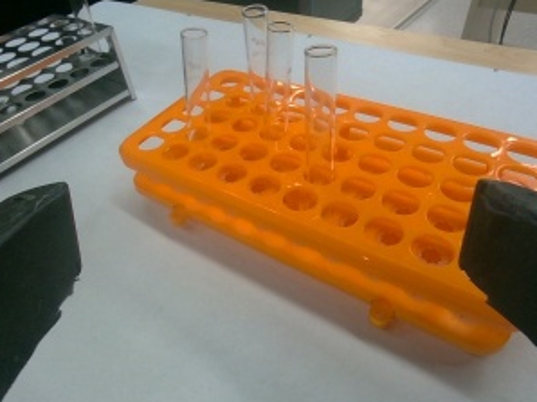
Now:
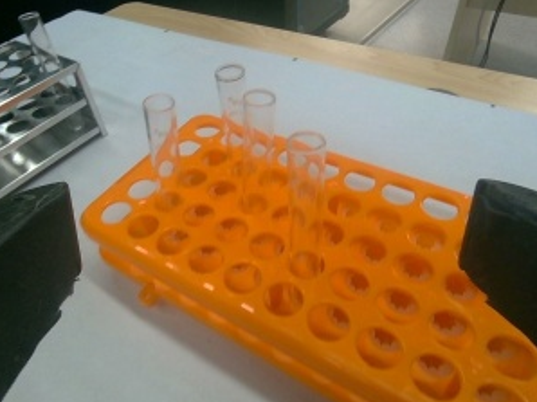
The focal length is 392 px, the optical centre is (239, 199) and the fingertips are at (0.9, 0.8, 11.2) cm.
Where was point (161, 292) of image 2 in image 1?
[189, 213]
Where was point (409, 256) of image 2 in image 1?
[410, 169]
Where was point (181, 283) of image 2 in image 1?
[209, 192]
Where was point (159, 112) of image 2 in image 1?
[193, 40]
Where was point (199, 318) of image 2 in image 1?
[225, 232]
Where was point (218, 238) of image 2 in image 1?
[242, 159]
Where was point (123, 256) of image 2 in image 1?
[157, 179]
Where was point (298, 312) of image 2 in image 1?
[313, 207]
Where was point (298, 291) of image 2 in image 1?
[313, 194]
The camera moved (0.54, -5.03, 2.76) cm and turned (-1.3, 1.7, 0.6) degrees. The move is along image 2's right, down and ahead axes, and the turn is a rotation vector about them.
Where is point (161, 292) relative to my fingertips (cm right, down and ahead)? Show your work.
Same point in image 1: (189, 213)
Lens distortion: small
With the camera's turn undone = (189, 213) rotated by (1.3, -1.7, -0.6) degrees = (177, 205)
Parallax in y = 205 − 292 = -87 px
Pixels from centre = 205 − 199 = 6 px
Depth = (focal length × move down − pixels from centre × move ahead) ÷ parallax = (392 × (-5.03) − 6 × 2.76) ÷ (-87) = (-1971.76 − 16.56) ÷ (-87) = -1988.32 ÷ (-87) = 22.9 cm
Right of the camera = (x − centre x) × depth ÷ focal length = (161 − 239) × 22.9 ÷ 392 = -4.6 cm
Down from the camera = (y − centre y) × depth ÷ focal length = (292 − 199) × 22.9 ÷ 392 = 5.4 cm
From the fingertips = (right, down, depth) − fingertips = (-4.6, 5.4, 22.9) − (0.9, 0.8, 11.2) = (-5.5, 4.6, 11.7) cm
Is that point where the fingertips would close? no
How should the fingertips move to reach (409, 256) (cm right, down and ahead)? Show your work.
Same point in image 1: (410, 169)
Lens distortion: small
With the camera's turn undone = (410, 169) rotated by (1.3, -1.7, -0.6) degrees = (396, 159)
Parallax in y = 159 − 256 = -97 px
Pixels from centre = 159 − 199 = -40 px
Depth = (focal length × move down − pixels from centre × move ahead) ÷ parallax = (392 × (-5.03) − (-40) × 2.76) ÷ (-97) = (-1971.76 − (-110.4)) ÷ (-97) = -1861.36 ÷ (-97) = 19.2 cm
Right of the camera = (x − centre x) × depth ÷ focal length = (409 − 239) × 19.2 ÷ 392 = 8.3 cm
Down from the camera = (y − centre y) × depth ÷ focal length = (256 − 199) × 19.2 ÷ 392 = 2.8 cm
From the fingertips = (right, down, depth) − fingertips = (8.3, 2.8, 19.2) − (0.9, 0.8, 11.2) = (7.4, 2.0, 8.0) cm
Is that point where the fingertips would close? no
